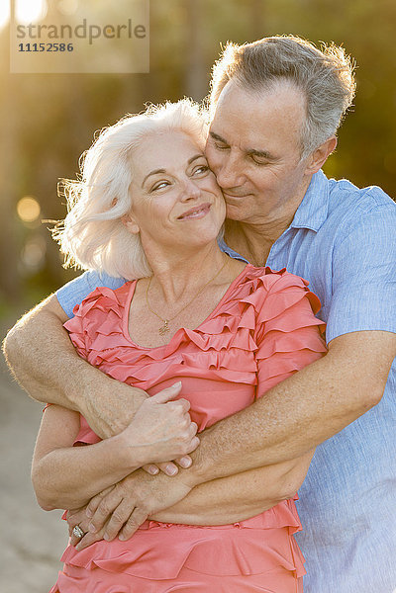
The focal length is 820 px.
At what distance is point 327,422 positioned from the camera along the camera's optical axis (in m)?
2.16

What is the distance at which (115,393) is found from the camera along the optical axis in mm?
2287

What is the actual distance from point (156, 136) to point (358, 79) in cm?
1196

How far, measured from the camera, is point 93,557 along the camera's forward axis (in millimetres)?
2273

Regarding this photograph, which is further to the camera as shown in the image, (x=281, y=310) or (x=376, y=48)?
(x=376, y=48)

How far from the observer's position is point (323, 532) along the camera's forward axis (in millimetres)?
2594

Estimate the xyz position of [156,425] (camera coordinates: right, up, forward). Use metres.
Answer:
(-0.11, -0.34, 2.18)

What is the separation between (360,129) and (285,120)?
41.0 feet

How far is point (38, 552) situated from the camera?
5.54 m

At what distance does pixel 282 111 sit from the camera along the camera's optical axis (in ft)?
8.56

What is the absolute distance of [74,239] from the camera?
2.82 metres

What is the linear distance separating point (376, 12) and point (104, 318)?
11.8 meters

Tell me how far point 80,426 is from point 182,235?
66cm

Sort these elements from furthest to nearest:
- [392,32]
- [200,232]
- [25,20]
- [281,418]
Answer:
[392,32] > [25,20] > [200,232] > [281,418]

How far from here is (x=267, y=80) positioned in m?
2.63

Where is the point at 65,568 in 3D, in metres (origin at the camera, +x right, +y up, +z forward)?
(-0.38, -0.79, 2.38)

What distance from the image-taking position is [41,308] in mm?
2893

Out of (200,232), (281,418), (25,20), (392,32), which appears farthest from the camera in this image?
(392,32)

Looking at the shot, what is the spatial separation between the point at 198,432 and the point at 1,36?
11487 millimetres

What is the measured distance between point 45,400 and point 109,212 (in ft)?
2.09

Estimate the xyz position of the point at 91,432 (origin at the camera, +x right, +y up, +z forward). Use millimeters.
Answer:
(-315, -403, 2432)

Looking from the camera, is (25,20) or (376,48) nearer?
(25,20)
